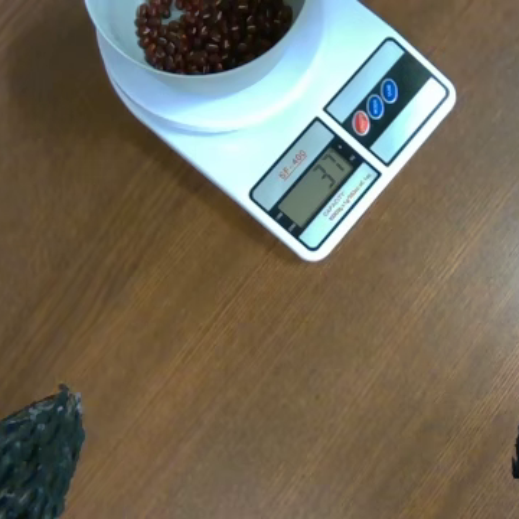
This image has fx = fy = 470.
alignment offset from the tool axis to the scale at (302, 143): Left: 0.004 metres, up: 0.008 metres.
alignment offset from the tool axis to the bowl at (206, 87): Left: 0.054 metres, up: 0.046 metres.
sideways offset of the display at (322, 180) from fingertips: Right: 0.009 metres.
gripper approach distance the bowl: 0.194 metres.
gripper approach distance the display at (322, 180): 0.218 metres.
